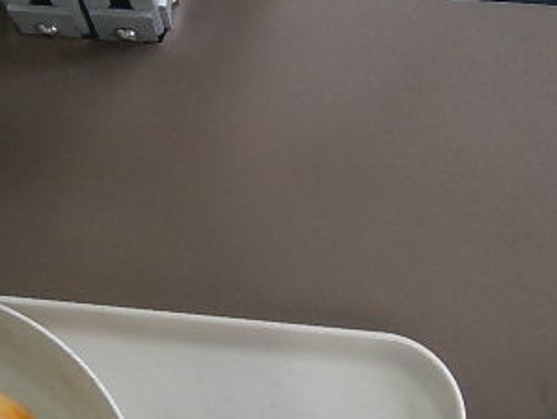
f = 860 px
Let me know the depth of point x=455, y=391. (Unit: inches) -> Estimated at 13.1 in.
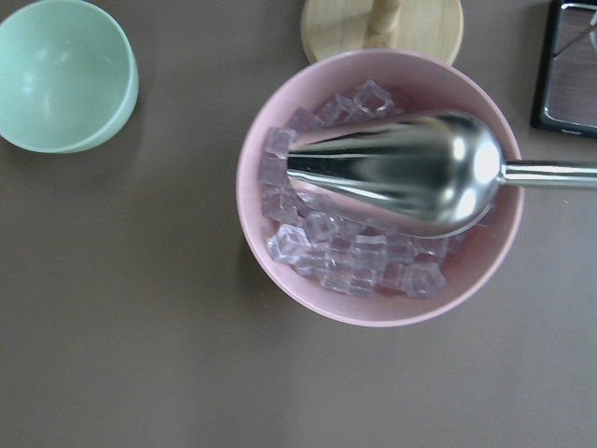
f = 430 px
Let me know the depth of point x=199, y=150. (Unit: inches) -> Estimated at 15.9 in.
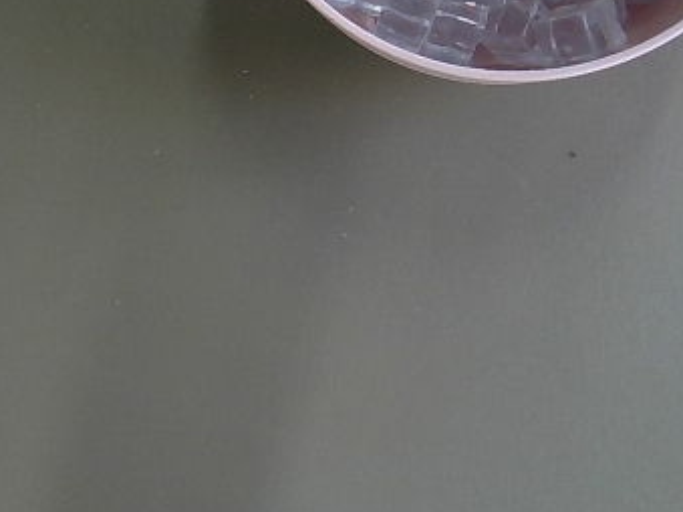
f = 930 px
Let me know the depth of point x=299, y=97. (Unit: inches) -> Estimated at 15.9 in.
